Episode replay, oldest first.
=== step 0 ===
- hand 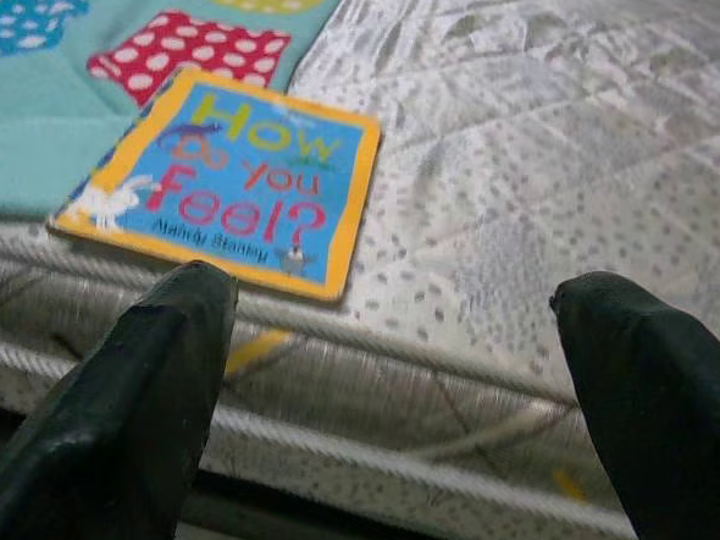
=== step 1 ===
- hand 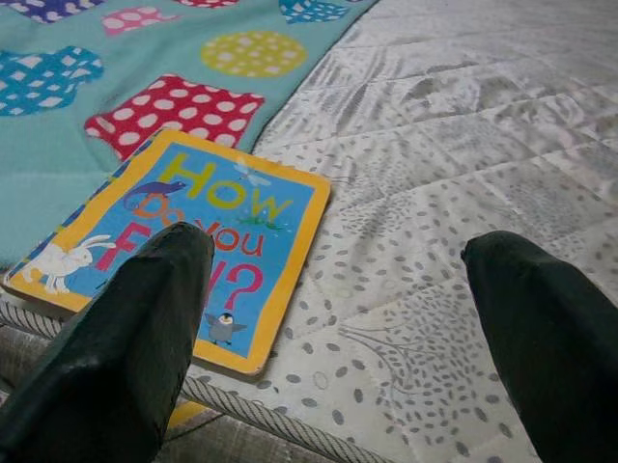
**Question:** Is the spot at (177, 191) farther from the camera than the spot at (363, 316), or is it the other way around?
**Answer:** The spot at (177, 191).

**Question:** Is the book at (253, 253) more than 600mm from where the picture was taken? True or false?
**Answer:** False.

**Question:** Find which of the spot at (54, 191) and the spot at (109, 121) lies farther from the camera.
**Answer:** The spot at (109, 121).

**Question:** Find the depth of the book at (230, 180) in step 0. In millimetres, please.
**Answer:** About 325mm.

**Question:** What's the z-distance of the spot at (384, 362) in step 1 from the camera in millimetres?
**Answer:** About 248mm.

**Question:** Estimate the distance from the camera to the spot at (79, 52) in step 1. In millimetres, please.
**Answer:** About 458mm.

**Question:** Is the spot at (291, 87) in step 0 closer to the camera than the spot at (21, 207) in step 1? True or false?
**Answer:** False.

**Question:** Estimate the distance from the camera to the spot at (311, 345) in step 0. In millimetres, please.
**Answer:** About 271mm.

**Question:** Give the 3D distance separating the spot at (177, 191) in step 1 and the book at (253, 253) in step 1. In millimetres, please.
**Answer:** About 85mm.

